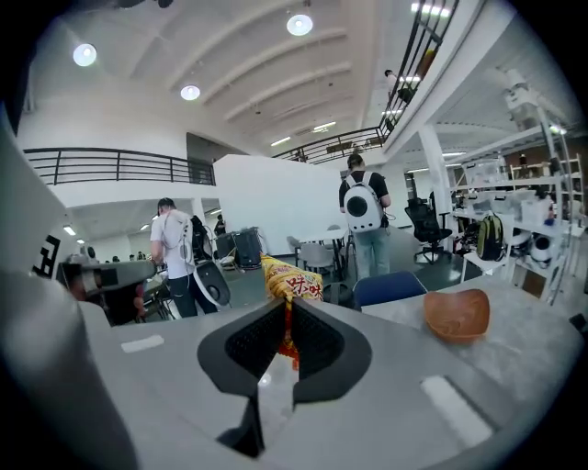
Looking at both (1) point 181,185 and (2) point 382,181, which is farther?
(1) point 181,185

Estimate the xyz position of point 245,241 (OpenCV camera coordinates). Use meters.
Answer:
(-1.129, 0.275, 3.357)

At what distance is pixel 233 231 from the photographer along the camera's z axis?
3.918 metres

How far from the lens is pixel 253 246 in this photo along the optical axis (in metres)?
3.396

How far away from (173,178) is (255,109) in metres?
4.008

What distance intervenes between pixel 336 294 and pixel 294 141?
26.895 feet

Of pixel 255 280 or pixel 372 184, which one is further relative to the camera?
pixel 255 280

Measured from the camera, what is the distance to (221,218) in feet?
14.235

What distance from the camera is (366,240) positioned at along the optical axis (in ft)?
4.664

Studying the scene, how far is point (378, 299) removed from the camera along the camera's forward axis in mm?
502

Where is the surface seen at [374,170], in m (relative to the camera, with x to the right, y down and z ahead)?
(3.021, -2.203, 4.384)

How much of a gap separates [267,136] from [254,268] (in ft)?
21.140

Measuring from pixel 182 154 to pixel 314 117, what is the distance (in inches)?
220.13

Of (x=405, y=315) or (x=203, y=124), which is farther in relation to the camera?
(x=203, y=124)

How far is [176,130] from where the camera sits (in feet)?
9.641

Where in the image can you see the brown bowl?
(457,315)

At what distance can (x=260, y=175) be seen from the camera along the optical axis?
3.551 meters

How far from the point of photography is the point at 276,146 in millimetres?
7112

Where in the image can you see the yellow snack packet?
(291,280)
